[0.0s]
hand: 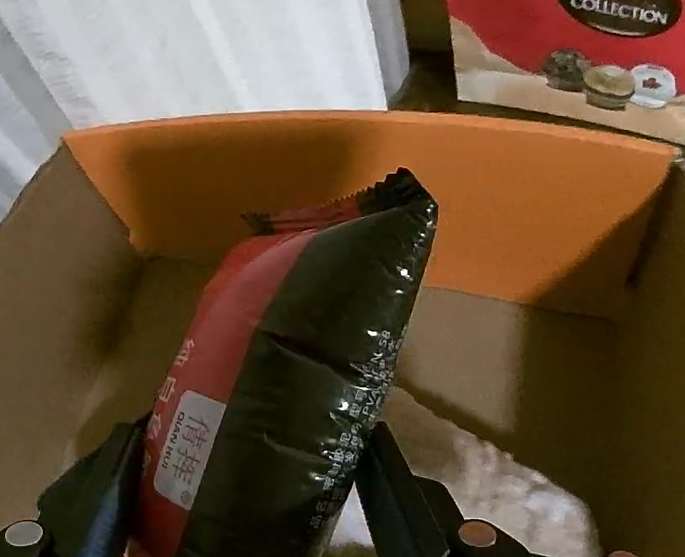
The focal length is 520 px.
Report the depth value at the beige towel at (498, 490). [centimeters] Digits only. 14.2
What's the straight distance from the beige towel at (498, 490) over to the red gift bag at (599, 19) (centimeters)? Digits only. 42.6
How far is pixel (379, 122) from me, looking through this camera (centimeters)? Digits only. 15.5
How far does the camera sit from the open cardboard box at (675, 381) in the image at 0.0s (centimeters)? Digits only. 12.9
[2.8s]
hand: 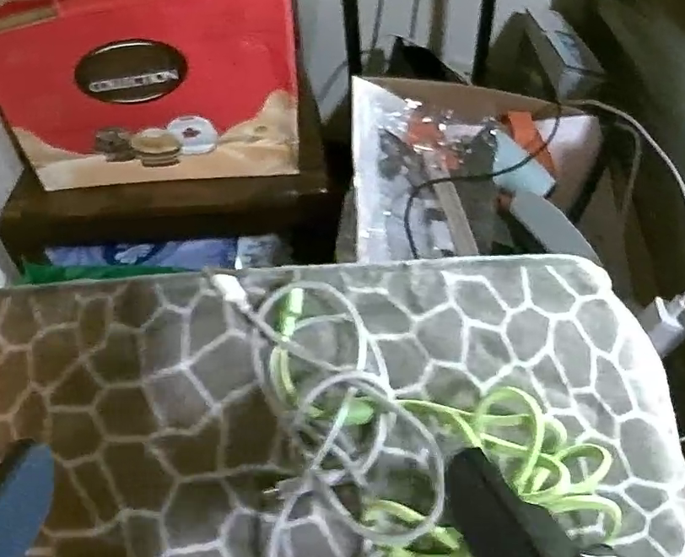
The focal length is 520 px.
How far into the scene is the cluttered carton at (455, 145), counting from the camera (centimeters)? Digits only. 60.1
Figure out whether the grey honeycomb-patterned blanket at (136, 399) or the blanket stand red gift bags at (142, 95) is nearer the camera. grey honeycomb-patterned blanket
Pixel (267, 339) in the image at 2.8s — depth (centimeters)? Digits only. 25.4
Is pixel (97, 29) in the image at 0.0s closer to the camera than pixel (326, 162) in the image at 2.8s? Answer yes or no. Yes
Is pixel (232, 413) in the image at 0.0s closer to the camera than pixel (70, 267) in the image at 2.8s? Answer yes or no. Yes
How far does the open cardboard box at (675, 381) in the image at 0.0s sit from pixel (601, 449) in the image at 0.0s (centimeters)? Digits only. 5.7
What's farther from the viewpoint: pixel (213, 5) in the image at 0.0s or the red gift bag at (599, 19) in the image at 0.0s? red gift bag at (599, 19) in the image at 0.0s
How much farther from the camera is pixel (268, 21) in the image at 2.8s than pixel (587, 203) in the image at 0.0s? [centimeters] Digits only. 28.3
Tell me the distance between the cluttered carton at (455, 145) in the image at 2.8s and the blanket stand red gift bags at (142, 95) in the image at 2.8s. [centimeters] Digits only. 36.0
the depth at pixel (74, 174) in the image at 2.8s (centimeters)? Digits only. 56.0
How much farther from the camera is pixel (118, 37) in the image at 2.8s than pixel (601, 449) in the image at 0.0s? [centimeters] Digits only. 24.9
